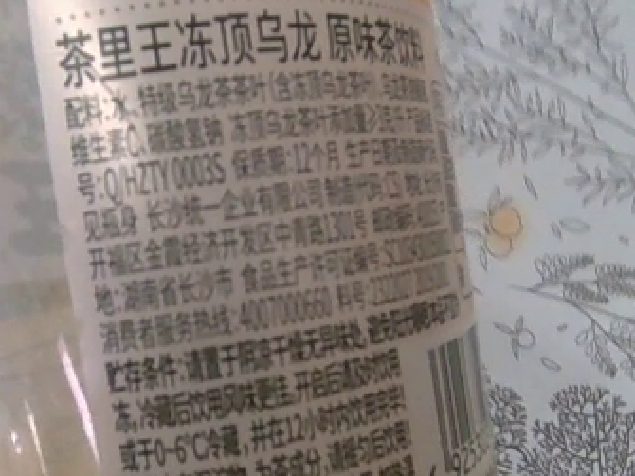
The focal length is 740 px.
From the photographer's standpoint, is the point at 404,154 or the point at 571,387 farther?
the point at 571,387

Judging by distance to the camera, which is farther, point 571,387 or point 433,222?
point 571,387

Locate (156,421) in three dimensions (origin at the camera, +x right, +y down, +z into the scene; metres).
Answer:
(-0.011, 0.013, 0.051)

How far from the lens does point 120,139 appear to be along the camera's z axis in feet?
0.170

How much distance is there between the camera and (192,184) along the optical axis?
0.052m

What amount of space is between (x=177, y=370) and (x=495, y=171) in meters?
0.205

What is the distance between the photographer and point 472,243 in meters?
0.239

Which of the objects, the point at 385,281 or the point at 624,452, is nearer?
the point at 385,281

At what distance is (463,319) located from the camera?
0.068 m

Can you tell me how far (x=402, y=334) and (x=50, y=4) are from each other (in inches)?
1.44

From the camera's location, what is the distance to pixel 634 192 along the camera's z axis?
24.9cm

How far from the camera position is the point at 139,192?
52 millimetres

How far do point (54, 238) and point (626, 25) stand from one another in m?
0.248

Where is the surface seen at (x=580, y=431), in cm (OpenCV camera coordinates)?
(8.0, 5.9, 23.3)

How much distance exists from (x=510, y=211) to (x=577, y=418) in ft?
0.218

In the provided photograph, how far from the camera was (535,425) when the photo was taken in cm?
23.2

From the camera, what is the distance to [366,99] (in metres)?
0.059
